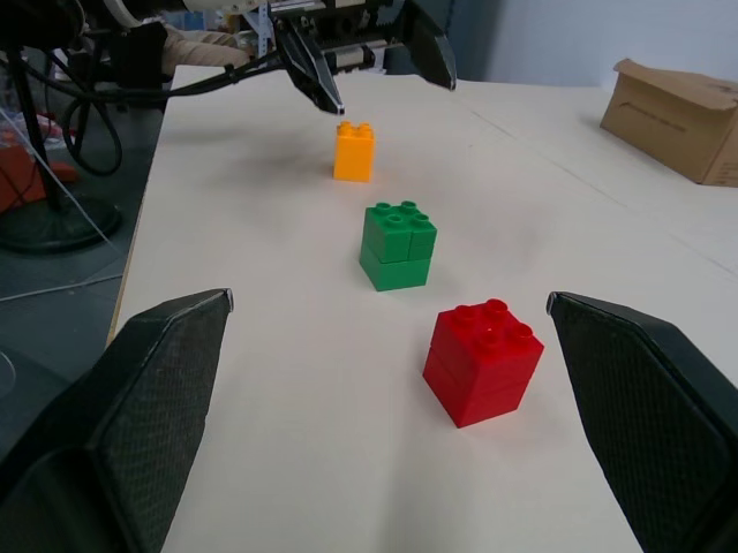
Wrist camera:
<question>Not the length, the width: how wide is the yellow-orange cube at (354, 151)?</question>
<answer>1.2 inches</answer>
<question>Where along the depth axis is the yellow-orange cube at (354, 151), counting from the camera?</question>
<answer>14.1 inches</answer>
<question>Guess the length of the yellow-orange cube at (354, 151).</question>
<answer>1.7 inches</answer>
